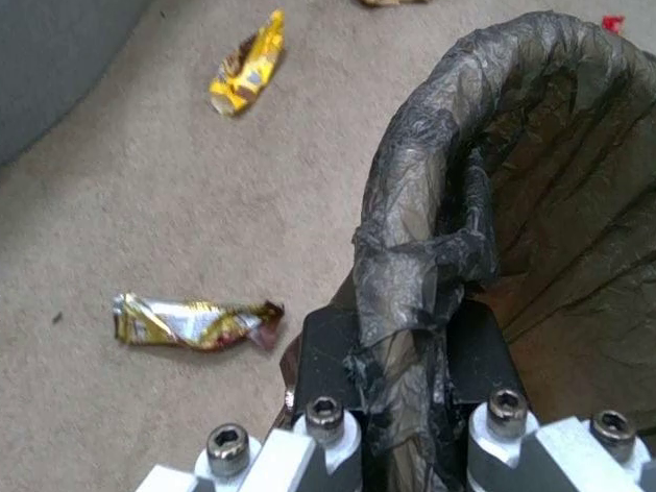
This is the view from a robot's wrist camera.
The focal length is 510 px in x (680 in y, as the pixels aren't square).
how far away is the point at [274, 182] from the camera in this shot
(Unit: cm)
77.9 cm
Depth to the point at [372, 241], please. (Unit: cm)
11.6 cm
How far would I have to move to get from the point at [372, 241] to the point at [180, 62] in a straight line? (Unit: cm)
91.0 cm
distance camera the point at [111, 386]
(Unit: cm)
58.0 cm
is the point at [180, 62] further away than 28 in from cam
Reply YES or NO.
YES
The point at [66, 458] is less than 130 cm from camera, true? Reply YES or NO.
YES
